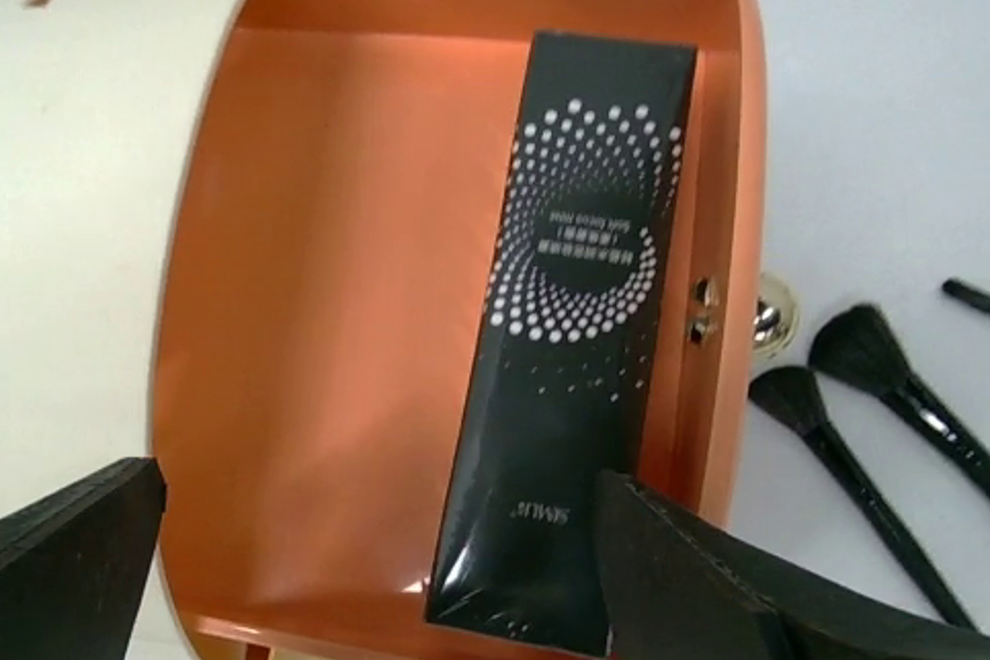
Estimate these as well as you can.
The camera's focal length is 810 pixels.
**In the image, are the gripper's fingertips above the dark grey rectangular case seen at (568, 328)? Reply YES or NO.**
NO.

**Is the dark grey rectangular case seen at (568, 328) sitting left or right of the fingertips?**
Right.

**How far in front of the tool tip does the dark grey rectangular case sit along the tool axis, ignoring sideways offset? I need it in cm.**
About 3.9cm.

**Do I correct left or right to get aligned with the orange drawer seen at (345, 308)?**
Left.

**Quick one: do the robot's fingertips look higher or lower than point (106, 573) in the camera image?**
Higher.

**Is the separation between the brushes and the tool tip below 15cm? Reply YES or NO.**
NO.

